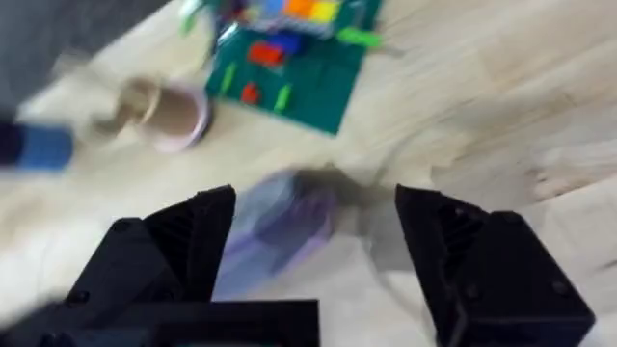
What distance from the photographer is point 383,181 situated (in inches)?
12.53

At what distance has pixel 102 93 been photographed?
449 mm

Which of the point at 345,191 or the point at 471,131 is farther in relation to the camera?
the point at 345,191

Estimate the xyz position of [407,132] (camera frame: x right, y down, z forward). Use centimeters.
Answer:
(8.4, -3.2, 31.3)

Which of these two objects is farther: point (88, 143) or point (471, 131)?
point (88, 143)

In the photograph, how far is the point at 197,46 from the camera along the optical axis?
39.9 cm

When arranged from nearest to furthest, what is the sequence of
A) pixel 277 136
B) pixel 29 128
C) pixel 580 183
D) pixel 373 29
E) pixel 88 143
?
1. pixel 580 183
2. pixel 373 29
3. pixel 277 136
4. pixel 29 128
5. pixel 88 143

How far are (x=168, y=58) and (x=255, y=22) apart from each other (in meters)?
0.163

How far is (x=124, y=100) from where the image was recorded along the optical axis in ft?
1.124

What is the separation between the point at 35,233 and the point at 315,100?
430mm

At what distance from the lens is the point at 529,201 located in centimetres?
27.8

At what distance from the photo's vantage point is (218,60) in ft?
1.258

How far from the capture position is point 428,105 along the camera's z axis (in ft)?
1.008

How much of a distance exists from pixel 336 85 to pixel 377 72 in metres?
0.039

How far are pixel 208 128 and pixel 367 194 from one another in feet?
0.621

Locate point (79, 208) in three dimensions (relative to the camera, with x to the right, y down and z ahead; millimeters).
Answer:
(-299, 52, 450)

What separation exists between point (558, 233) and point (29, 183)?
0.622 meters

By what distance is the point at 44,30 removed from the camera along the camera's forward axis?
6.452 feet

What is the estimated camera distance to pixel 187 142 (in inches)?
14.84

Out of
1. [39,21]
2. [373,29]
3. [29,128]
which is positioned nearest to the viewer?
[373,29]

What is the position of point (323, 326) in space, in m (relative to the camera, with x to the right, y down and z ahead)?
(0.010, 0.148, 0.330)

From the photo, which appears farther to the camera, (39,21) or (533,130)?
(39,21)

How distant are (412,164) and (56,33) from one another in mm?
2337
